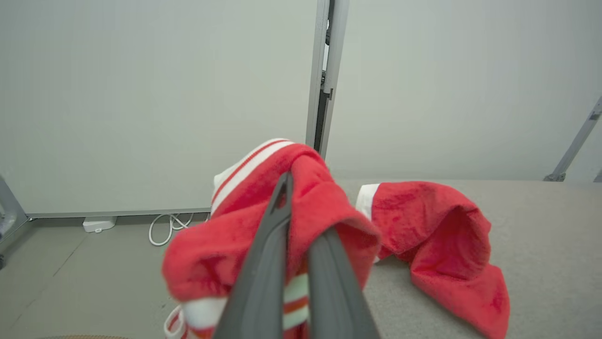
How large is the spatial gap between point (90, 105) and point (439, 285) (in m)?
0.837

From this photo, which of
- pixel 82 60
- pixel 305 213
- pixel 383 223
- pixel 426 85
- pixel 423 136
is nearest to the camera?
pixel 305 213

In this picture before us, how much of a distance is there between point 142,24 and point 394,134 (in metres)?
0.757

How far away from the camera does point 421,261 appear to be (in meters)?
0.262

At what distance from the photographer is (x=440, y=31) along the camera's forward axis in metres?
0.608

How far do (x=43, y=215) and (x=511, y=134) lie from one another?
1.680 m

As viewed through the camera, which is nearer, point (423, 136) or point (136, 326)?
point (136, 326)

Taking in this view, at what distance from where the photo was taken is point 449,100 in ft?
2.354

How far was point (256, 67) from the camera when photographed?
23.70 inches

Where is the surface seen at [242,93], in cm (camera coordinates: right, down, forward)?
(-15.6, -20.2, 63.1)

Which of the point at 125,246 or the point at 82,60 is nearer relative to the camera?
the point at 82,60

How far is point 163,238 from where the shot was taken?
769 millimetres

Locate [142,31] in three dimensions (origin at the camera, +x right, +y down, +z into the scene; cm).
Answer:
(-36.8, -32.0, 52.4)

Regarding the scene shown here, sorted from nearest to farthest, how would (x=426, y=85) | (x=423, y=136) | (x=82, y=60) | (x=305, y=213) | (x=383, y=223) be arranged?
(x=305, y=213), (x=383, y=223), (x=82, y=60), (x=426, y=85), (x=423, y=136)

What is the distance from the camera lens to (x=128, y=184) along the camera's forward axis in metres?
0.717

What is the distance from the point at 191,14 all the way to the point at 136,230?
28.06 inches

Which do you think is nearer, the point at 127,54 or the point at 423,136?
the point at 127,54

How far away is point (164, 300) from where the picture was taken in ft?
1.951

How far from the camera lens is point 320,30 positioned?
0.580 metres

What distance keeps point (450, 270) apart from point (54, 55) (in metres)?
0.890

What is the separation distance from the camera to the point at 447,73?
67.2 cm

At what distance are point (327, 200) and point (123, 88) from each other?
2.358ft

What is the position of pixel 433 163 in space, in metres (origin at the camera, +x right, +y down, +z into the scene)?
(0.498, -0.016, 0.845)
